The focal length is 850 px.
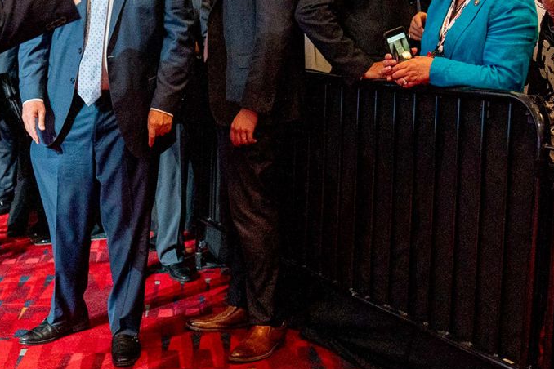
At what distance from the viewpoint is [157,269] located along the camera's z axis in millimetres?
4715

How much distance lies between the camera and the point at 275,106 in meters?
3.47

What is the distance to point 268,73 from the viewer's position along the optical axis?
3.34m

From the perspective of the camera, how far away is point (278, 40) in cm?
334

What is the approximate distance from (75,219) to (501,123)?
174cm

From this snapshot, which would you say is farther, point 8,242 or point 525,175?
point 8,242

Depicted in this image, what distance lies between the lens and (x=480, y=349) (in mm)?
2674

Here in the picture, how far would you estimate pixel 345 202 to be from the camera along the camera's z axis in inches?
133

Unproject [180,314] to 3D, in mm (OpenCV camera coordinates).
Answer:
(-424, 578, 3922)

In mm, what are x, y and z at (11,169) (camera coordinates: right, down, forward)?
(-1719, -107, 5722)

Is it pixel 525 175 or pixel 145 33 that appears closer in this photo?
pixel 525 175

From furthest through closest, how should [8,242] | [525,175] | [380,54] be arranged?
[8,242] > [380,54] > [525,175]

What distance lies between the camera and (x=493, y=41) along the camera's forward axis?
2.81 metres

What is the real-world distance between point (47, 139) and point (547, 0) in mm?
1998

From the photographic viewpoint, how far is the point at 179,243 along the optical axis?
4.71 metres

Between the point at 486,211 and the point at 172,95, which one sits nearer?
the point at 486,211

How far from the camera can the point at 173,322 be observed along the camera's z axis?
3814 millimetres

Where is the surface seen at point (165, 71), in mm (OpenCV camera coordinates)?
(-434, -446, 3371)

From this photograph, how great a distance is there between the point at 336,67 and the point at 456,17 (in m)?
0.54

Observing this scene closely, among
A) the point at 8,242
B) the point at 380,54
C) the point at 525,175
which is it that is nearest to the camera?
the point at 525,175

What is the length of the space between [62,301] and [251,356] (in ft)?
2.68

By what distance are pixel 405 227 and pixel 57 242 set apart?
1393 mm

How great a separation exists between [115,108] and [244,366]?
3.59 ft
